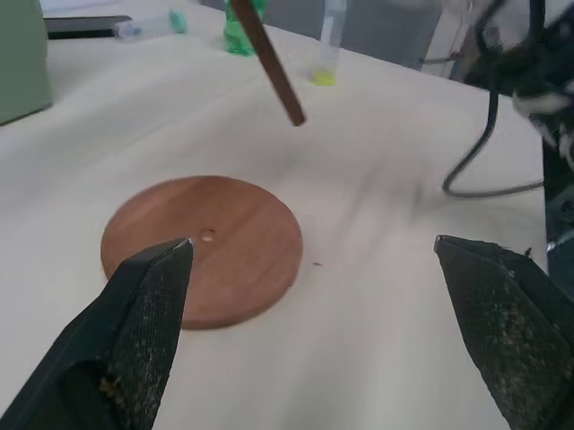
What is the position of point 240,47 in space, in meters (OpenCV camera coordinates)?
(-0.079, -0.273, 0.562)

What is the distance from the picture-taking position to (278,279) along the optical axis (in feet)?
0.789

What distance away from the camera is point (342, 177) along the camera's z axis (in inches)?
13.97

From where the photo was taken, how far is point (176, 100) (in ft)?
1.400

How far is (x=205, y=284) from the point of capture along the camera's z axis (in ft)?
0.750

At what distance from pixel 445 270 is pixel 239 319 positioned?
5.95 inches

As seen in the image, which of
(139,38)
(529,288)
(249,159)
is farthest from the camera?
(139,38)

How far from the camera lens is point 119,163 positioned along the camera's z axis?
1.056ft

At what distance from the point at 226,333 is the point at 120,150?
22.1cm

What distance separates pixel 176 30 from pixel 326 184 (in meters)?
0.443

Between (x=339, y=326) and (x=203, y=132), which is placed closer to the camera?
(x=339, y=326)

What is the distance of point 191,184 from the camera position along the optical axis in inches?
11.68

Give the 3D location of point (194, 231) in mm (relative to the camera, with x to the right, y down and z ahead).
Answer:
(-70, 10, 259)

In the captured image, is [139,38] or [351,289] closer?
[351,289]

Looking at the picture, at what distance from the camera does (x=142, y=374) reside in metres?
0.065

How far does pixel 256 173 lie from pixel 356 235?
11.3 centimetres

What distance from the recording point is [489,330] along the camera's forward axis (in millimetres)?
76

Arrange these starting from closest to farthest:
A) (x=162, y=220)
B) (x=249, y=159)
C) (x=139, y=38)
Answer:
(x=162, y=220) → (x=249, y=159) → (x=139, y=38)

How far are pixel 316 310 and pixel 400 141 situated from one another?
0.882 feet

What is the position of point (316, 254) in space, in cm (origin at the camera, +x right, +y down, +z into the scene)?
(2.0, 2.8, 27.4)

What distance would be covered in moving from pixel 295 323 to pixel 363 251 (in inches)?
3.50

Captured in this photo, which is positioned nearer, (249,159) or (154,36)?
(249,159)

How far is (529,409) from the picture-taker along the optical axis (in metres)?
0.065
